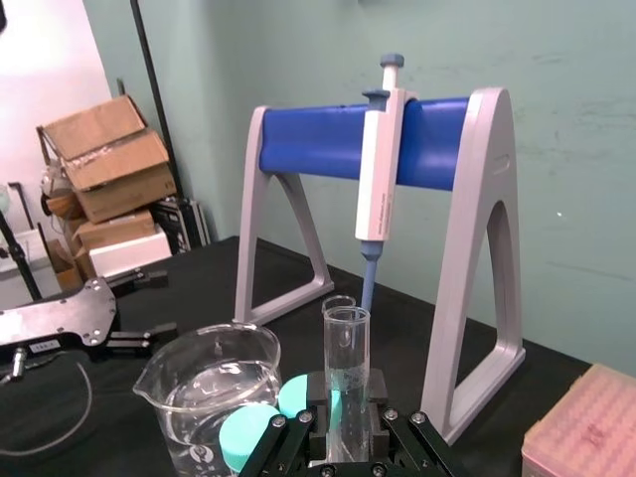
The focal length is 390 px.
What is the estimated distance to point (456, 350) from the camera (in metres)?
0.29

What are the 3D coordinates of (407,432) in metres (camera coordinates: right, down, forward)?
(0.031, 0.069, 0.142)

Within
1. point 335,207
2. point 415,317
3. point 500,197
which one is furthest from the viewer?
point 335,207

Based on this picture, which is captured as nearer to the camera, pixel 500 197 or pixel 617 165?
pixel 500 197

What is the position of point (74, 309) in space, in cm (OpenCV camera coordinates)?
(-23.2, 6.1, 36.3)

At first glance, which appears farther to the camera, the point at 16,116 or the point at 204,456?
the point at 16,116

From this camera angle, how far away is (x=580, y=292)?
64.4cm

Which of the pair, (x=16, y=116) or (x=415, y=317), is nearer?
(x=415, y=317)

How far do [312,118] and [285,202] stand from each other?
86.0 centimetres

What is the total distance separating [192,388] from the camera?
28.4cm

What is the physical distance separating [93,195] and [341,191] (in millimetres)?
1212

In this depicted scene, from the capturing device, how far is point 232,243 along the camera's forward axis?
85.0cm

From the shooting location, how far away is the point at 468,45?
65.5cm

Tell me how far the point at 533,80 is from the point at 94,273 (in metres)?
1.77

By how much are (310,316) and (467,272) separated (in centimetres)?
29.7

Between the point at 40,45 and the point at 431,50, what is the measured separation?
7.771ft

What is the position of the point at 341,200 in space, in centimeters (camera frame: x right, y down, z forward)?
(5.1, -11.8, 103.4)

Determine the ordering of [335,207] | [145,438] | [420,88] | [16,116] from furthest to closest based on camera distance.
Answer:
[16,116] > [335,207] > [420,88] > [145,438]

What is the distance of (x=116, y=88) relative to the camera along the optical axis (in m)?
2.25

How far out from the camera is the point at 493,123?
262 millimetres

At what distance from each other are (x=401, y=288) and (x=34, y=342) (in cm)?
76.9

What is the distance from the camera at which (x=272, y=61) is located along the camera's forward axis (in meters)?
1.07

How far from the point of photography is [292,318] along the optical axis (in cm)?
54.0
